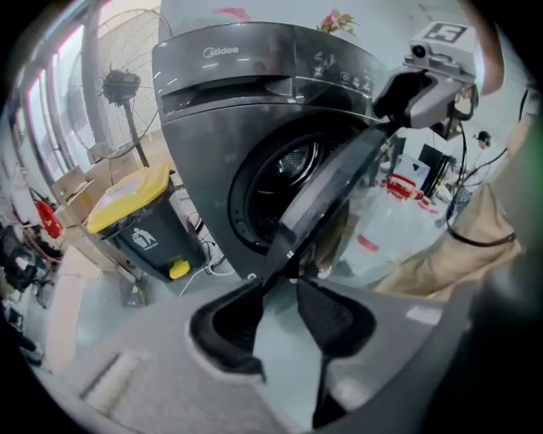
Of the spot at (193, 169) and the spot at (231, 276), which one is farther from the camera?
spot at (231, 276)
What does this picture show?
A wide-angle view from a gripper camera shows the gripper's black fingers at the open door of a dark front-loading washing machine, with another gripper at the upper right and a cluttered room behind.
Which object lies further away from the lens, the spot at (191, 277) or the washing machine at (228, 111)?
spot at (191, 277)
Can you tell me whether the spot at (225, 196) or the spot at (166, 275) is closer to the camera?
spot at (225, 196)
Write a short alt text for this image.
Gripper at an open washing machine door
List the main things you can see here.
A dark washing machine, a bin with a yellow lid, black gripper fingers, a second gripper with a cable, a fan, cardboard boxes, flowers and a person's beige trousers.
